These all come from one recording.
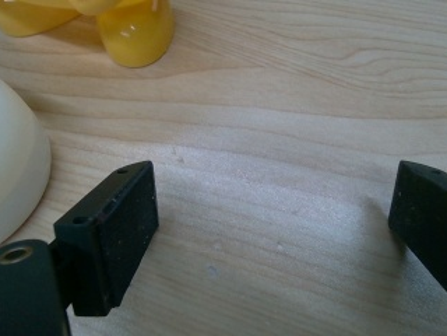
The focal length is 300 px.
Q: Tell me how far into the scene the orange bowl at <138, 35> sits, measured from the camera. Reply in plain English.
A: The orange bowl at <138, 35> lies at roughly 128 mm from the camera.
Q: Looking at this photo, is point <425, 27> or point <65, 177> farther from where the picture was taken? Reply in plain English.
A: Of point <425, 27> and point <65, 177>, the more remote from the camera is point <425, 27>.
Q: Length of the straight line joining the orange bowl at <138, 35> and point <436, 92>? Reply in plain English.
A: The distance separating the orange bowl at <138, 35> and point <436, 92> is roughly 126 mm.
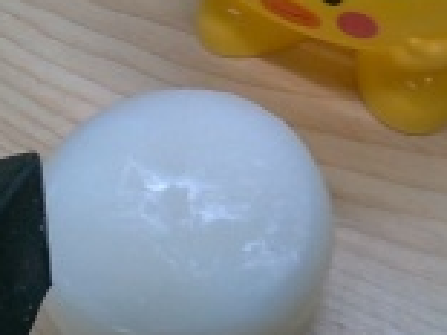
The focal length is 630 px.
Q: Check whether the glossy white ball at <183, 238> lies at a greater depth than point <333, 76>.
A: no
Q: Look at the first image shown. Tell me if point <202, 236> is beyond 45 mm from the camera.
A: yes
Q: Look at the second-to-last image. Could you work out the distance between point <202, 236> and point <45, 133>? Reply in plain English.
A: The Euclidean distance from point <202, 236> to point <45, 133> measures 67 mm.
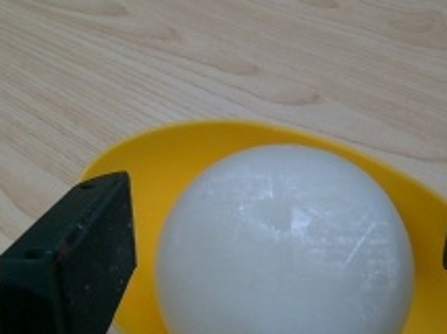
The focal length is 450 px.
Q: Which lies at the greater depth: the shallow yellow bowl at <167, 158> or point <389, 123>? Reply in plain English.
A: When the shallow yellow bowl at <167, 158> and point <389, 123> are compared by camera distance, the farther is point <389, 123>.
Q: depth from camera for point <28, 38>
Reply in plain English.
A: Point <28, 38> appears at a camera distance of 249 mm.
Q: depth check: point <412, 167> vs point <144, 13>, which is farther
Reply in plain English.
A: From the camera's viewpoint, the farther of point <412, 167> and point <144, 13> is point <144, 13>.
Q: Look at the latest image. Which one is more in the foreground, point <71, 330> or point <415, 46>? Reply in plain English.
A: Between point <415, 46> and point <71, 330>, the nearer to the camera turns out to be point <71, 330>.
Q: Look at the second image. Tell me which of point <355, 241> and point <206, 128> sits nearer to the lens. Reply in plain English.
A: From the camera's viewpoint, the closer of point <355, 241> and point <206, 128> is point <206, 128>.
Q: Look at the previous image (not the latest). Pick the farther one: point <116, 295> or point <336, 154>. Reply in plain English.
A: Comparing point <336, 154> and point <116, 295>, the more distant object is point <336, 154>.
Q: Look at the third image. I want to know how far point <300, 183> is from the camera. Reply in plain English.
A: Point <300, 183> is at a depth of 112 mm.
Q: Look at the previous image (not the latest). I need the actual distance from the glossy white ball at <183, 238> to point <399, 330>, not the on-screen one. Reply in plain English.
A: From the glossy white ball at <183, 238> to point <399, 330> it is 61 mm.
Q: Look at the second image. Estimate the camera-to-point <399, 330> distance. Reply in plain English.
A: Point <399, 330> appears at a camera distance of 148 mm.
